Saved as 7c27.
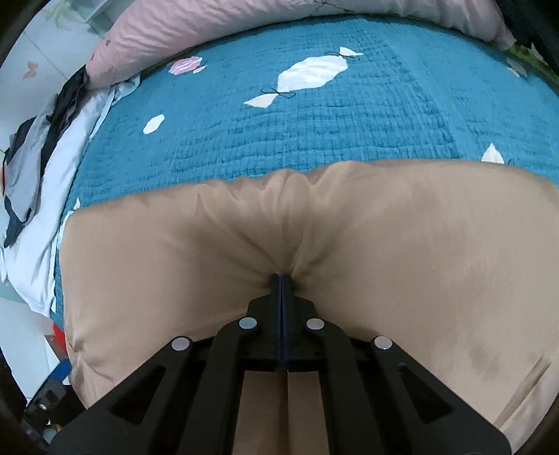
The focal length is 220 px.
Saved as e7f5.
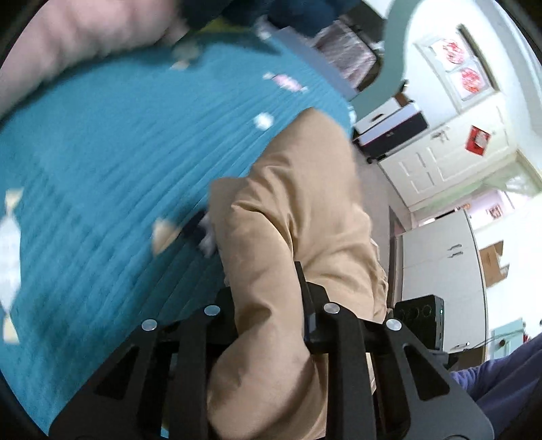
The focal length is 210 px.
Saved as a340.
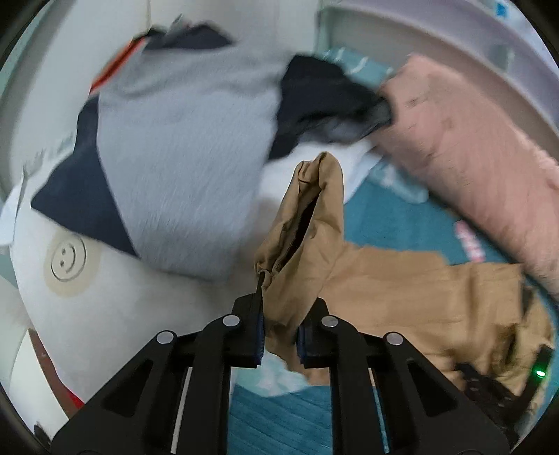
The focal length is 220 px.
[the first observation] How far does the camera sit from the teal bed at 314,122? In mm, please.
Around 172 millimeters
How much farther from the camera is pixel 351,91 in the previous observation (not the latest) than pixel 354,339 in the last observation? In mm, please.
717 millimeters
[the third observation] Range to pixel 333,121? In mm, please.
Around 299 millimeters
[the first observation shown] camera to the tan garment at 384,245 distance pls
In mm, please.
Around 105 millimeters
